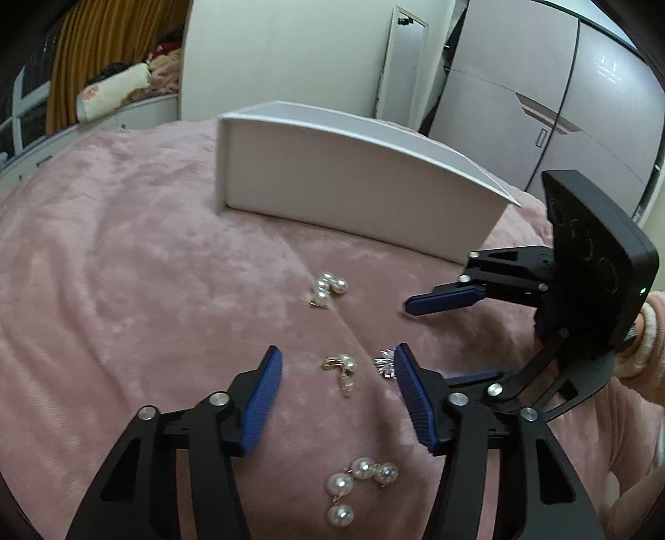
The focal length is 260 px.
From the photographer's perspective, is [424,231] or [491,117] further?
[491,117]

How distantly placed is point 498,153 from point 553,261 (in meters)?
1.75

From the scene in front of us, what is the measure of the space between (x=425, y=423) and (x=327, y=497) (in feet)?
0.20

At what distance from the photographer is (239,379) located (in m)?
0.09

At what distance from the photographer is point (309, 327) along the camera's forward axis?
157 mm

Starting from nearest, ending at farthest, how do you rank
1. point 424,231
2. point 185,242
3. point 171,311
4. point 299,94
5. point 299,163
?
point 171,311, point 185,242, point 299,163, point 424,231, point 299,94

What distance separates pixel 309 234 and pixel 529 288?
19.1 cm

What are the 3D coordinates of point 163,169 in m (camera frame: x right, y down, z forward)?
(-0.217, -0.149, 0.245)

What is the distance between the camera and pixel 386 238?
0.833 feet

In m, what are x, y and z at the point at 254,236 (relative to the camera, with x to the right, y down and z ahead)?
(-0.069, -0.044, 0.210)

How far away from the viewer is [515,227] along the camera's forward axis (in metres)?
0.36

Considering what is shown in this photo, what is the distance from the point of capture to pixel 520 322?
0.721 ft

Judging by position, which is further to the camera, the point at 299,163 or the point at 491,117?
the point at 491,117

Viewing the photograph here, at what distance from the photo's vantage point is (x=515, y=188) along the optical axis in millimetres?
509

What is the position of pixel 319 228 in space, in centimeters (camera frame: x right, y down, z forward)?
(-1.5, -5.7, 24.6)

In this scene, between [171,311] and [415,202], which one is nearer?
[171,311]

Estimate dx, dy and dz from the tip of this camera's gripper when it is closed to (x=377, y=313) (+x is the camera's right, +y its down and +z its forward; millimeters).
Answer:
(31, -15, 54)

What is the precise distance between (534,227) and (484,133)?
1.48 meters

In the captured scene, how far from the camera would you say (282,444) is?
10.2 cm

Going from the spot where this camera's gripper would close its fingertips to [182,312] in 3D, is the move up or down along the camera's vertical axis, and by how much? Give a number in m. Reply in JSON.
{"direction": "up", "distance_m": 0.020}

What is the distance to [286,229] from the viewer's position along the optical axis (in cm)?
23.4

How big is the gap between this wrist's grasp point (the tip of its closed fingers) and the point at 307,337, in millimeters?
26

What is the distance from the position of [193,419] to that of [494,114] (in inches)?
79.44

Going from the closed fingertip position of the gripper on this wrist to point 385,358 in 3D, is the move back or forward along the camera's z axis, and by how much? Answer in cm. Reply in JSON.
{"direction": "forward", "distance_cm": 2.7}

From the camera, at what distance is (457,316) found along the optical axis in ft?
0.67

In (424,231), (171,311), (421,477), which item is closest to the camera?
(421,477)

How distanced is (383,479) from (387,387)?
59 mm
